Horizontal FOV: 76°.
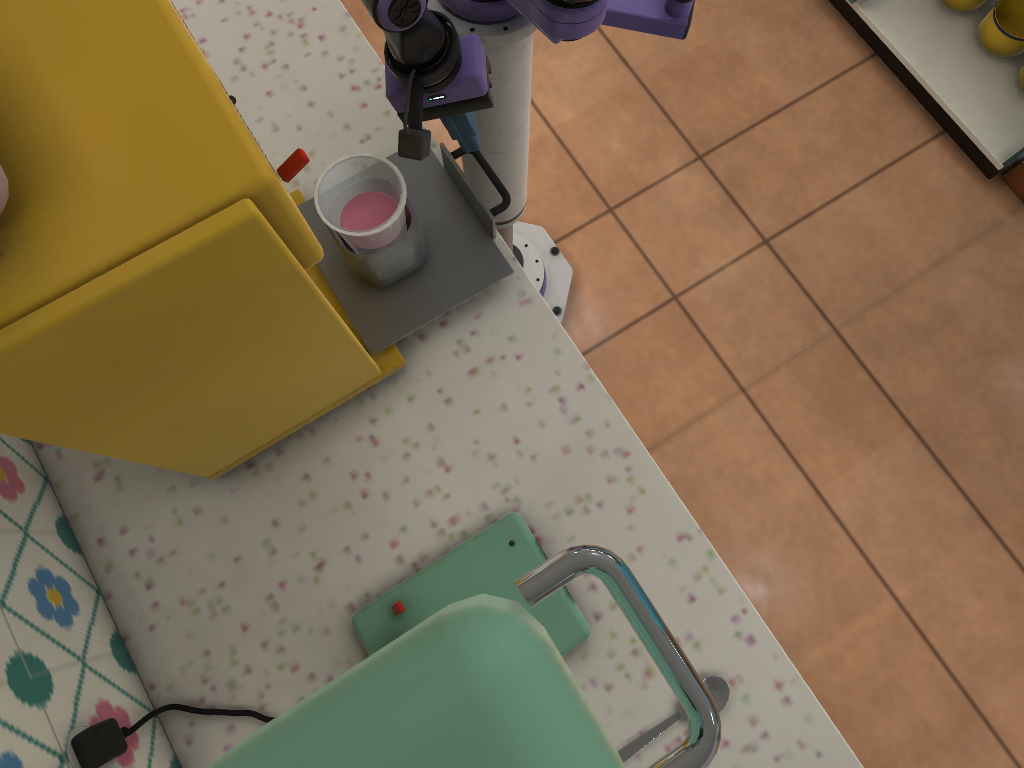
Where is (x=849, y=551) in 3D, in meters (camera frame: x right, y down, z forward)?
(0.814, 0.404, 1.576)

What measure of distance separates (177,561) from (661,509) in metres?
0.56

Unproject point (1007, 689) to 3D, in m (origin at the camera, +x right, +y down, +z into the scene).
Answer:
(1.140, 0.703, 1.504)

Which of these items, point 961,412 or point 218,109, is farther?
point 961,412

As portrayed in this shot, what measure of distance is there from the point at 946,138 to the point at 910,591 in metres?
1.25

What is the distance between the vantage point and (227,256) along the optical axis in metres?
0.41

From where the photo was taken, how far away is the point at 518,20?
2.512 feet

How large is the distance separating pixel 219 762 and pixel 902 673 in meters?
1.74

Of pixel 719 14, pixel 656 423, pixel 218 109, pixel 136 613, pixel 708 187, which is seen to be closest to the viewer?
pixel 218 109

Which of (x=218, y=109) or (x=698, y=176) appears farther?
(x=698, y=176)

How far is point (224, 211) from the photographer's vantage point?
1.289 feet

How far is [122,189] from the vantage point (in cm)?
39.6

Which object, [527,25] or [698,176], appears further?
[698,176]

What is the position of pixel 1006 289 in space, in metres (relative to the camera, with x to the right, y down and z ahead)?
(1.311, -0.251, 1.734)

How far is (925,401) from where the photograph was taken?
5.456ft

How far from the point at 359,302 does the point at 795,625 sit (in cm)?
131.5

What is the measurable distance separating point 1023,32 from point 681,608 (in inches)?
79.03

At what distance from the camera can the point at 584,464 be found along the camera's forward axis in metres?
0.78

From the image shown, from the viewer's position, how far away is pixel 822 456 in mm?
1630

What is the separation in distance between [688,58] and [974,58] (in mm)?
755

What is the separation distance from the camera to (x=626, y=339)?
67.01 inches

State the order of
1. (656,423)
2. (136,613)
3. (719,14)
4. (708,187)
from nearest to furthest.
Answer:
(136,613) < (656,423) < (708,187) < (719,14)

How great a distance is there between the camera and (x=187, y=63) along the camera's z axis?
16.42 inches
